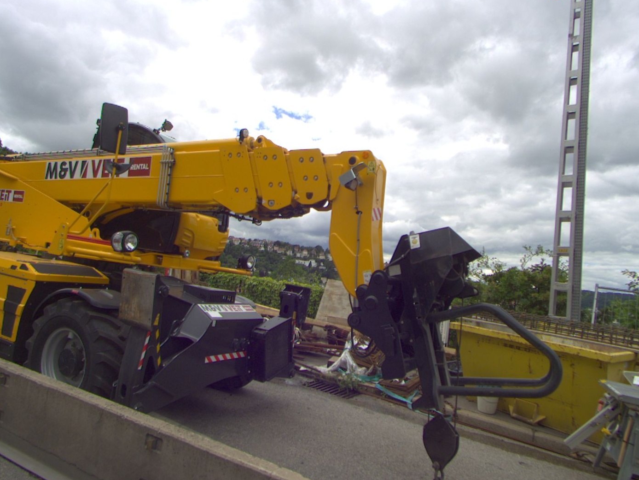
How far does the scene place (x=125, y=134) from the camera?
3.80 meters

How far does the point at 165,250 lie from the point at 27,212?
1.87m

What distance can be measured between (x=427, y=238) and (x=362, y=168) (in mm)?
817

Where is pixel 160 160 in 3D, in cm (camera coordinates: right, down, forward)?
(-166, -80, 474)

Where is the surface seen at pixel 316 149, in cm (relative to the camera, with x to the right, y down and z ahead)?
(-3, -75, 396)

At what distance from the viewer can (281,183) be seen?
4.06 meters

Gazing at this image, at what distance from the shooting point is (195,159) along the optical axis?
452cm

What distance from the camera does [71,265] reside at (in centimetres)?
459

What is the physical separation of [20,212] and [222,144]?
2.95 meters

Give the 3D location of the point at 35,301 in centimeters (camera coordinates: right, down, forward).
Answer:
(-254, 53, 396)

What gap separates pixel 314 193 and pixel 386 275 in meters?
0.91

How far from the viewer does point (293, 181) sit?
406cm

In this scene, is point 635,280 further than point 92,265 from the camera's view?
Yes

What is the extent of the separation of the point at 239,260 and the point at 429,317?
288 cm

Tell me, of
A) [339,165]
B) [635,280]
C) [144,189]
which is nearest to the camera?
[339,165]

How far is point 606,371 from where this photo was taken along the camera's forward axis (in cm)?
475

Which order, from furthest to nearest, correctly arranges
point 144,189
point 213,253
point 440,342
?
point 213,253 → point 144,189 → point 440,342

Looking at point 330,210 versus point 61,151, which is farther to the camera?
point 61,151

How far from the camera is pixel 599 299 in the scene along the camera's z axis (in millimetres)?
7630

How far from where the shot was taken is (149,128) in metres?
5.56

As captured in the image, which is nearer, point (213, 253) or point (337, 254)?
point (337, 254)

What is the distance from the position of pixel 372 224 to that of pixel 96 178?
3.32 metres

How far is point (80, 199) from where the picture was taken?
5199 mm
